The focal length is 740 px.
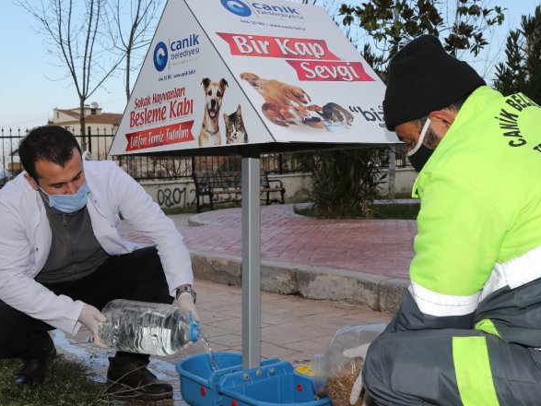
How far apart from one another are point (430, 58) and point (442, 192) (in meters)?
0.45

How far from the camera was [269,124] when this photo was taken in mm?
2760

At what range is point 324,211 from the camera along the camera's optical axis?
12516mm

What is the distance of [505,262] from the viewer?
2.06 metres

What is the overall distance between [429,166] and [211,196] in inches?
601

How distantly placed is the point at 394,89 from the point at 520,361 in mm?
879

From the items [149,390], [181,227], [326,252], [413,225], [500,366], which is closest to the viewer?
[500,366]

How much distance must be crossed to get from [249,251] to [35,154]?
40.9 inches

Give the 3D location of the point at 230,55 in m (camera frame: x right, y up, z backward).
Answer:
(-0.16, 0.58, -2.95)

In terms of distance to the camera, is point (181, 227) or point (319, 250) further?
point (181, 227)

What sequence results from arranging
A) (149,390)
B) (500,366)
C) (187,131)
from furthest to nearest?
(149,390) > (187,131) > (500,366)

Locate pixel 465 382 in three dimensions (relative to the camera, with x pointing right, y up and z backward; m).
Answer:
(0.55, -0.51, -2.09)

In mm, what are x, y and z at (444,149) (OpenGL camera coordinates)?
(494, 153, -2094)

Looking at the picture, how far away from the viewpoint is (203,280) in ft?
24.7

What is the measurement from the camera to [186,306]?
341 cm

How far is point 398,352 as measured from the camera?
2239 millimetres

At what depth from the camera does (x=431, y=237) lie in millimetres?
2019

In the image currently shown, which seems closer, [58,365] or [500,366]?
[500,366]

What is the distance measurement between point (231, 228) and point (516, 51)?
692 centimetres

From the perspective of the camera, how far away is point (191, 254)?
7.72 metres

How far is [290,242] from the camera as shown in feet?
29.9

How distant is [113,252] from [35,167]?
2.39ft

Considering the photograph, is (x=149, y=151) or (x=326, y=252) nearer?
(x=149, y=151)
